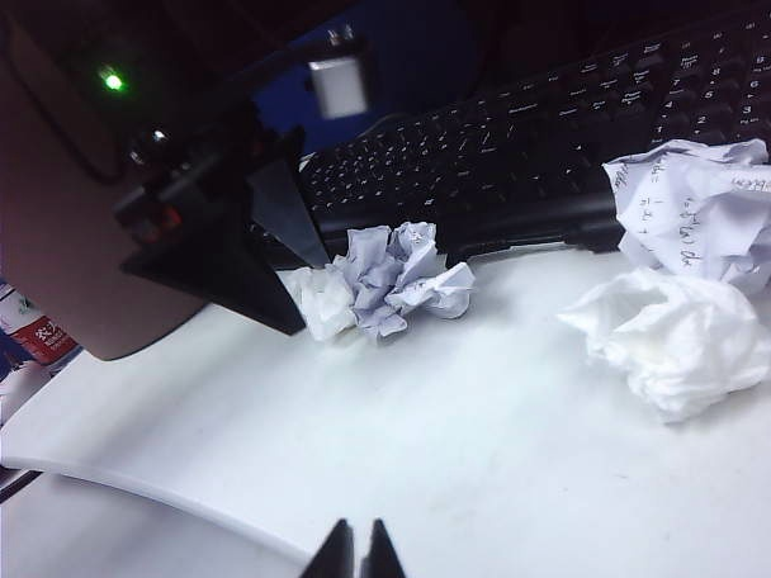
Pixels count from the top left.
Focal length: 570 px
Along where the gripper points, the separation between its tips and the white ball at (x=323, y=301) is 20.1 centimeters.
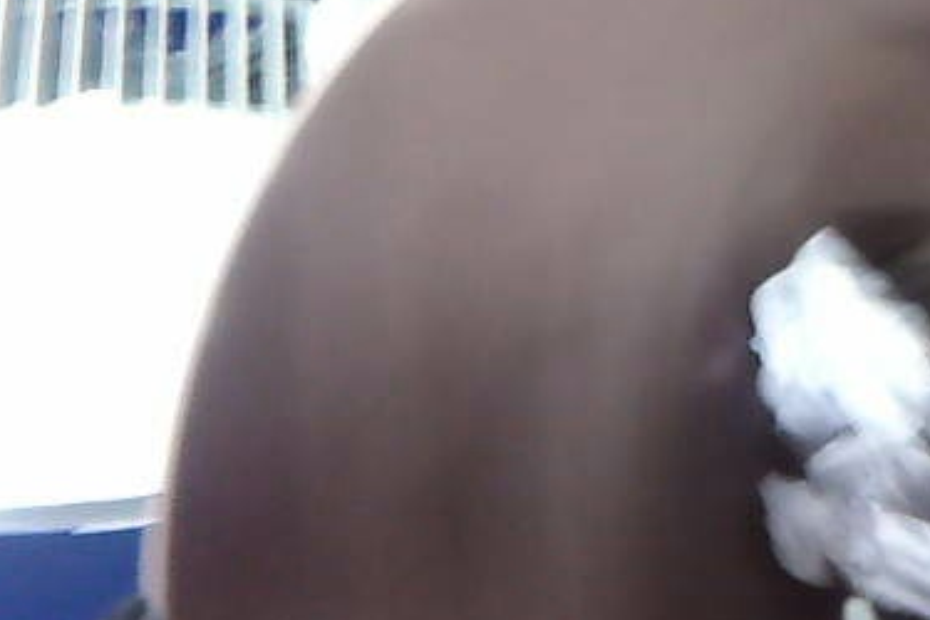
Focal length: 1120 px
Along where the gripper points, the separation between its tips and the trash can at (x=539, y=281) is 15.2 centimeters.
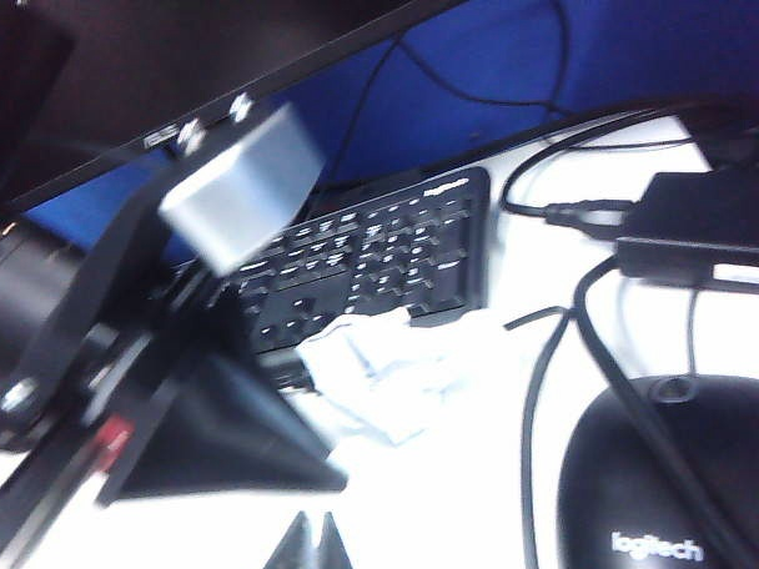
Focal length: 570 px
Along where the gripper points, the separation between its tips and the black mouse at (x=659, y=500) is 3.8 centimeters.
